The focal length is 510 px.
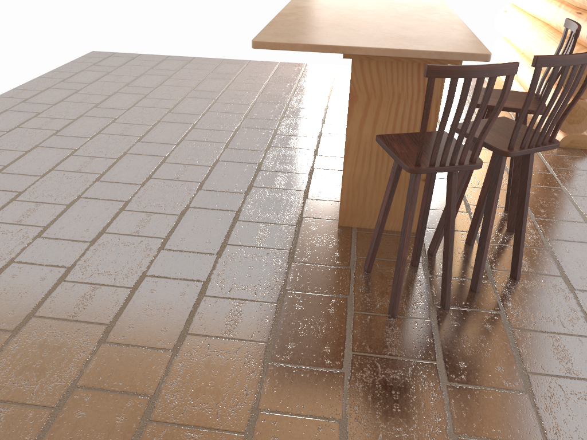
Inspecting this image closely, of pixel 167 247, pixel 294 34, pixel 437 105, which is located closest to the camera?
pixel 294 34

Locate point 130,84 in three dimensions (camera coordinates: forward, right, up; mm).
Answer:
(6186, -1985, 1650)

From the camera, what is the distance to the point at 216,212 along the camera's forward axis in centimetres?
359

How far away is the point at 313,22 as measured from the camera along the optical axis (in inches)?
121

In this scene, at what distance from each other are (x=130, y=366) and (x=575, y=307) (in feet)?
7.71

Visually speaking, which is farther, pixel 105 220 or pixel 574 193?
pixel 574 193

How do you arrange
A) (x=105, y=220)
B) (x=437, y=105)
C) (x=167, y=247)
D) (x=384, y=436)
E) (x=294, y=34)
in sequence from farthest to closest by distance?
(x=105, y=220)
(x=167, y=247)
(x=437, y=105)
(x=294, y=34)
(x=384, y=436)

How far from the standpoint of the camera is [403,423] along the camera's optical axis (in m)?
2.12

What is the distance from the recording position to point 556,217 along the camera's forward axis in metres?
3.64

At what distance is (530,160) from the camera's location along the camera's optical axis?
267 cm

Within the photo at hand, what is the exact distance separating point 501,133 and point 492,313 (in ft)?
3.14

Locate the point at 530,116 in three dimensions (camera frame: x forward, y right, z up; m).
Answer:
(5.56, 2.59, 1.14)

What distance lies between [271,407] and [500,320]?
4.34ft

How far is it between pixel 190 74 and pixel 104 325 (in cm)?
474

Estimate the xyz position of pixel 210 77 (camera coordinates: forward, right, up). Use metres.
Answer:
(6.56, -1.08, 1.85)

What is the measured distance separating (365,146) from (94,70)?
4895 millimetres

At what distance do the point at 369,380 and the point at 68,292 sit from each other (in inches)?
66.3

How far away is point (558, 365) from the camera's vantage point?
2421 millimetres

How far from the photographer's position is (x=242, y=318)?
264cm

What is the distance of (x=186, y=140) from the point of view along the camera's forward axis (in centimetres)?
470

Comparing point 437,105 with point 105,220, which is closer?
point 437,105

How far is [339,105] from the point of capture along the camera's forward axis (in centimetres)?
571
